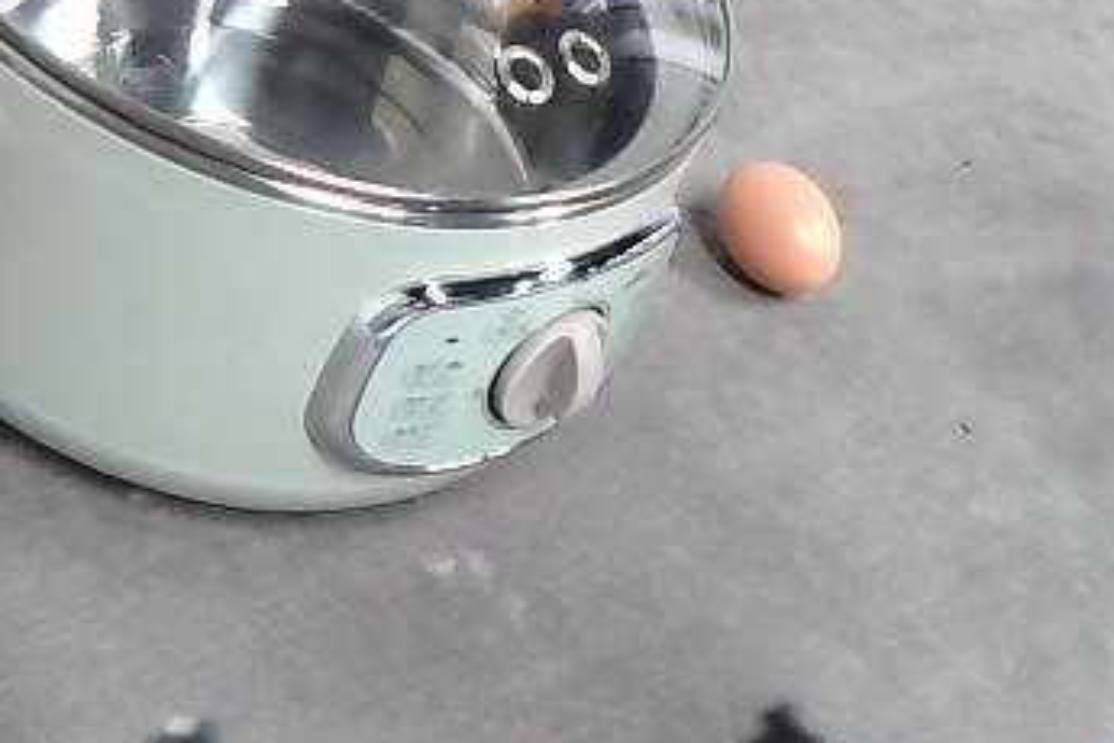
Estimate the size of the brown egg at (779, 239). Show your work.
Real span ~ 5.1 cm
Edge pixels: (779, 163), (779, 289)
Apparent span = 289 - 163 = 126 px
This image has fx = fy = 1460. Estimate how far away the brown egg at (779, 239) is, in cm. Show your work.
Distance = focal length * real span / apparent span = 1460 * 5.1 / 126 = 59.1 cm
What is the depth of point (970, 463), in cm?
56.7
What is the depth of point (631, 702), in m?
0.44
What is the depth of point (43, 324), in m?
0.37
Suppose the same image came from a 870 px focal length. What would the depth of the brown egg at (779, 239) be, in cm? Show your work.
Distance = focal length * real span / apparent span = 870 * 5.1 / 126 = 35.2 cm
